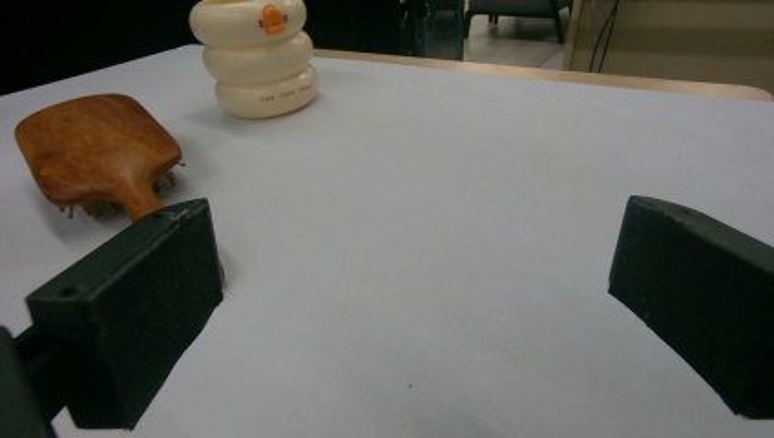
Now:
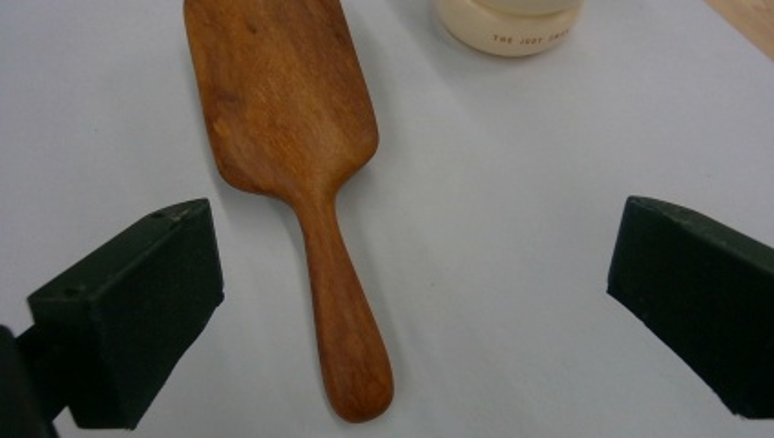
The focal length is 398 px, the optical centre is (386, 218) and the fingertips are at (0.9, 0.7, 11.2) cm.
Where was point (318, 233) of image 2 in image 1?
[134, 199]
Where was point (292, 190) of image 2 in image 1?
[109, 183]
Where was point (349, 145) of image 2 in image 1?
[154, 150]
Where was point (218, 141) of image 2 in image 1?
[44, 179]
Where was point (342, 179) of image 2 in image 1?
[152, 170]
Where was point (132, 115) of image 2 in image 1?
out of view
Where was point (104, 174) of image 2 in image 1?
out of view
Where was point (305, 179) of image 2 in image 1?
[119, 173]
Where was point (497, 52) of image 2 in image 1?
[271, 113]
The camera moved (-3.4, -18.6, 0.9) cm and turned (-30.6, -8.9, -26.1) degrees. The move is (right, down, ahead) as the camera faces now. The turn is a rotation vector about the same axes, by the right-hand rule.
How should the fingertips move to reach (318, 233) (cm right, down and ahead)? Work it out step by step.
Same point in image 1: (134, 199)
Lens distortion: small
Corrected for the turn = (134, 199) rotated by (30.6, 8.9, 26.1) degrees = (251, -151)
Shift in y = -151 - 233 = -384 px
Pixels from centre = -151 - 218 = -369 px
Depth = (focal length · move down - pixels from centre · move ahead) / shift = (398 · (-18.6) - (-369) · 0.9) / (-384) = (-7402.8 - (-332.1)) / (-384) = -7070.7 / (-384) = 18.4 cm
Right of the camera = (x - centre x) · depth / focal length = (318 - 386) · 18.4 / 398 = -3.1 cm
Down from the camera = (y - centre y) · depth / focal length = (233 - 218) · 18.4 / 398 = 0.7 cm
Offset = (right, down, depth) - fingertips = (-3.1, 0.7, 18.4) - (0.9, 0.7, 11.2) = (-4.0, 0.0, 7.2) cm
Between the fingers? no
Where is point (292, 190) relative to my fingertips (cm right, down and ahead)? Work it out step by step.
Same point in image 1: (109, 183)
Lens distortion: small
Corrected for the turn = (109, 183) rotated by (30.6, 8.9, 26.1) degrees = (228, -188)
Shift in y = -188 - 190 = -378 px
Pixels from centre = -188 - 218 = -406 px
Depth = (focal length · move down - pixels from centre · move ahead) / shift = (398 · (-18.6) - (-406) · 0.9) / (-378) = (-7402.8 - (-365.4)) / (-378) = -7037.4 / (-378) = 18.6 cm
Right of the camera = (x - centre x) · depth / focal length = (292 - 386) · 18.6 / 398 = -4.4 cm
Down from the camera = (y - centre y) · depth / focal length = (190 - 218) · 18.6 / 398 = -1.3 cm
Offset = (right, down, depth) - fingertips = (-4.4, -1.3, 18.6) - (0.9, 0.7, 11.2) = (-5.3, -2.0, 7.4) cm
Between the fingers? no
